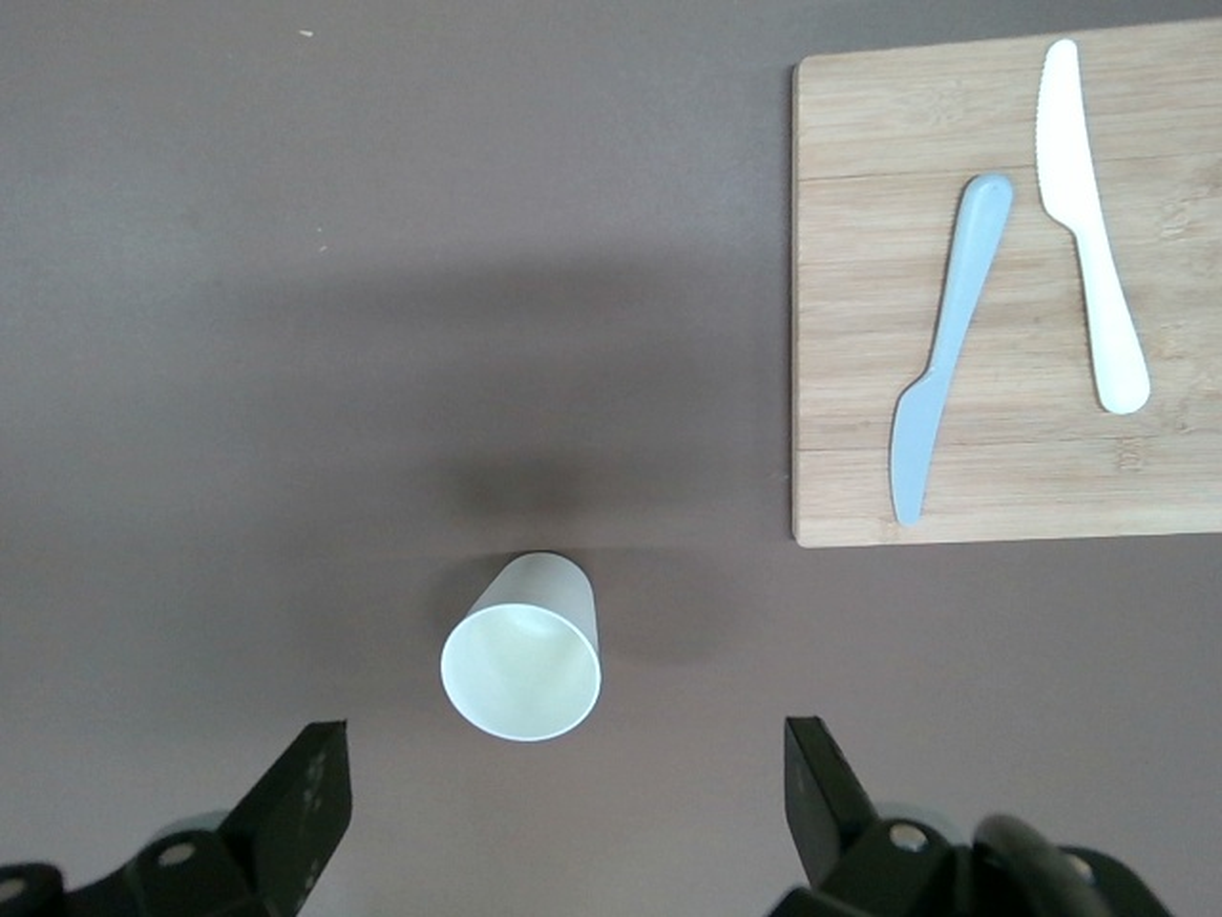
Measured from the camera, the white cup at (520, 660) is 40 cm away.
The estimated width of the white cup at (520, 660) is 8 cm.
